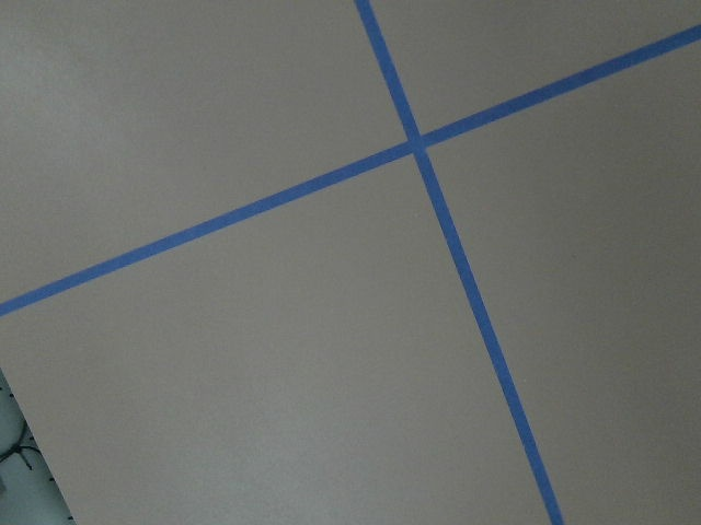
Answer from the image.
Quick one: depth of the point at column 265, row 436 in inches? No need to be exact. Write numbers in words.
Seventeen inches
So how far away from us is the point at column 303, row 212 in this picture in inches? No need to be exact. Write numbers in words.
Fifteen inches
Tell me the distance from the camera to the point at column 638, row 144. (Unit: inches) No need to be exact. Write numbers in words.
Fourteen inches
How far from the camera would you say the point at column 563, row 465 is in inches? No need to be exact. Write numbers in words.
Sixteen inches
